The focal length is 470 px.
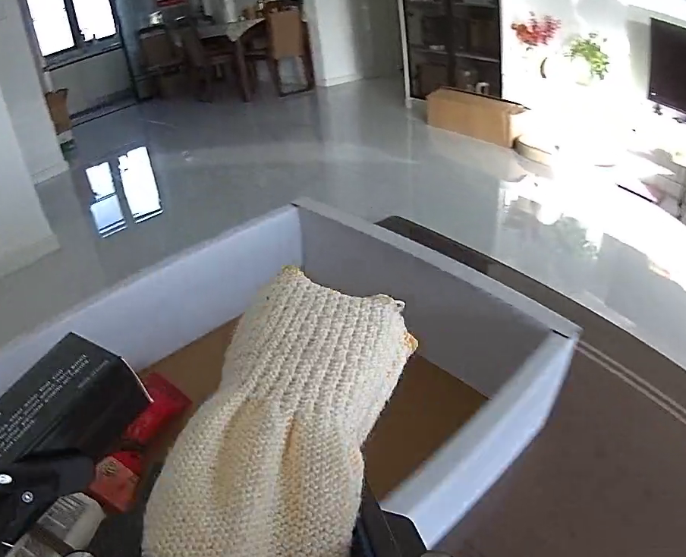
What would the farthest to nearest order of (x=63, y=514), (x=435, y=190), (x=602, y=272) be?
1. (x=435, y=190)
2. (x=602, y=272)
3. (x=63, y=514)

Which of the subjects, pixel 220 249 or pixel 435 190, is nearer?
pixel 220 249

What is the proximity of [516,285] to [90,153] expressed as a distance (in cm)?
350.2

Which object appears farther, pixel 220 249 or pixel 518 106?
pixel 518 106

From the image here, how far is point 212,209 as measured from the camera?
2.102m

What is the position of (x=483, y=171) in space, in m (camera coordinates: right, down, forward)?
(0.744, -0.569, 2.345)

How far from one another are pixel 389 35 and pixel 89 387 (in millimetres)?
4863

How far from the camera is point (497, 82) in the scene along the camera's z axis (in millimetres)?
2804

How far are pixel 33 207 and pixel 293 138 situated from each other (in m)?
1.732

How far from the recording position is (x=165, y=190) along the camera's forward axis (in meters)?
2.373

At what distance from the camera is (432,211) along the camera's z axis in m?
1.993

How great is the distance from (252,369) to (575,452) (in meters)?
0.332

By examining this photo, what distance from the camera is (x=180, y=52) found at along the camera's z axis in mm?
4122

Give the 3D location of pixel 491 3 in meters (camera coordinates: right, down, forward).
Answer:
(1.027, -1.787, 2.543)

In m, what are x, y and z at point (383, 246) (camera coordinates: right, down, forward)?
(0.037, -0.029, 0.419)

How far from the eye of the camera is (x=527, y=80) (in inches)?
102.95

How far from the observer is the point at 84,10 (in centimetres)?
373.6

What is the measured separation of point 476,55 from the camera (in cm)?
282.4

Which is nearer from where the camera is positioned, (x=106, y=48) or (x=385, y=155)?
(x=385, y=155)

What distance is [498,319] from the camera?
1.147 feet

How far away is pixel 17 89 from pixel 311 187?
2026 mm

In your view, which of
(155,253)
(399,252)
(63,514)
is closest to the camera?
(63,514)

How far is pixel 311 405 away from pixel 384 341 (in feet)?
0.102
